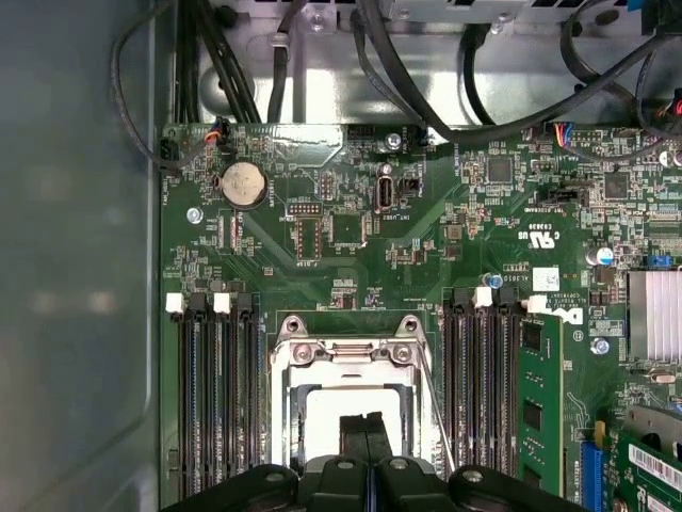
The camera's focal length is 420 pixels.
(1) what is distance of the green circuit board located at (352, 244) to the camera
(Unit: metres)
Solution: 0.202 m
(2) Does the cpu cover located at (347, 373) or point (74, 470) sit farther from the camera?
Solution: the cpu cover located at (347, 373)
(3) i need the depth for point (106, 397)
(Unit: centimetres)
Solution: 15.6 cm
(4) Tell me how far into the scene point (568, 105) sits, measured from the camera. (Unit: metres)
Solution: 0.193 m
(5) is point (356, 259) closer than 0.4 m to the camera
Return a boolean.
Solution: true
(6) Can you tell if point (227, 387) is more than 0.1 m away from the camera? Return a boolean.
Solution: true
